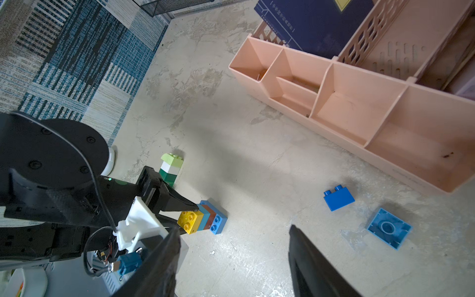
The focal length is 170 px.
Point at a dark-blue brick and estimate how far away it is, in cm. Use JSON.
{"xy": [339, 198], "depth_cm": 22.6}
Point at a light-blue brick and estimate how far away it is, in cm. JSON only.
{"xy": [389, 228], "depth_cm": 20.2}
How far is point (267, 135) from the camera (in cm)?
33.7
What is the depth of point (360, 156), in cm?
24.3
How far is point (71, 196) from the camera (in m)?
0.18
